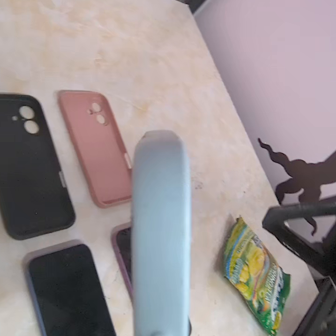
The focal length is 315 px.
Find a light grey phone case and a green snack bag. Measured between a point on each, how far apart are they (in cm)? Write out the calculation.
Light grey phone case: at (160, 248), depth ≈ 5.6 cm
Green snack bag: at (258, 282), depth ≈ 50.0 cm
Gap in the image plane ≈ 19.9 cm
Depth gap = 50.0 − 5.6 = 44.4 cm
Total distance = √(gap in the image plane² + depth gap²) = √(19.9² + 44.4²) = 48.7 cm
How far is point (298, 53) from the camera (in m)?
0.694
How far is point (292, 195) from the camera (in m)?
0.764
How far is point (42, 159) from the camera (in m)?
0.350
